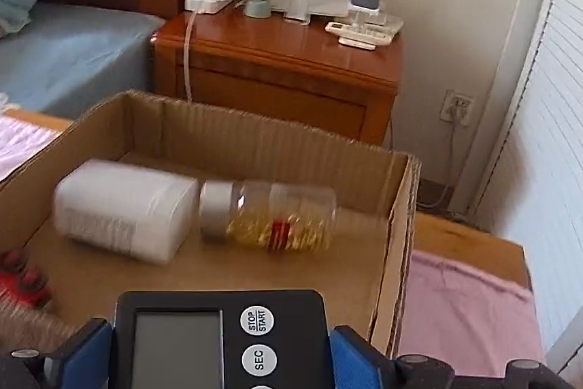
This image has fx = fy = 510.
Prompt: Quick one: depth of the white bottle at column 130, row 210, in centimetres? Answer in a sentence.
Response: The white bottle at column 130, row 210 is at a depth of 32 cm.

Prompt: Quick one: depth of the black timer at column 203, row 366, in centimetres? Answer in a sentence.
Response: The black timer at column 203, row 366 is at a depth of 12 cm.

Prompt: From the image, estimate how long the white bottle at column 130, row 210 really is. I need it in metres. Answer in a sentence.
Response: Measured along its longest side, the white bottle at column 130, row 210 is about 0.09 m.

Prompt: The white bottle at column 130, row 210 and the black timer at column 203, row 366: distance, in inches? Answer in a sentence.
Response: As the crow flies, the white bottle at column 130, row 210 to the black timer at column 203, row 366 is 8 in.

